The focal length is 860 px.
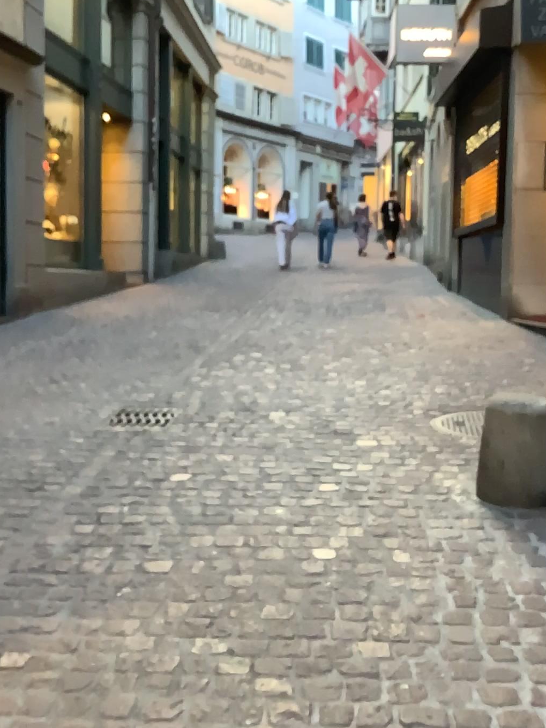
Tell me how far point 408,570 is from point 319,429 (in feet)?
5.96

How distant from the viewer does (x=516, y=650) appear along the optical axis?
2.39 m

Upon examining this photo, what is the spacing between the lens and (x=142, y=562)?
9.78ft

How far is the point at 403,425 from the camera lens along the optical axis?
4.77m

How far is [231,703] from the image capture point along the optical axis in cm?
215

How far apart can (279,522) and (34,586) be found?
0.95 metres

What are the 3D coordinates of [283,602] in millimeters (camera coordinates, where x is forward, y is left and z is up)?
(2677, -32, -725)

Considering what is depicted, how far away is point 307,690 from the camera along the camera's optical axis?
2204 millimetres

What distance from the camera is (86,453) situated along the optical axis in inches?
165

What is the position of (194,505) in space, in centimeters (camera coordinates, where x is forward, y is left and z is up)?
(352, 31, -57)

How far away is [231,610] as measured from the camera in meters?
2.63

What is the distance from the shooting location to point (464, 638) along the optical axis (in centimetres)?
246

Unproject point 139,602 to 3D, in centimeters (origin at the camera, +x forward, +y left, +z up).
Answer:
(269, 41, -73)

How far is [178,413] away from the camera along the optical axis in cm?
499
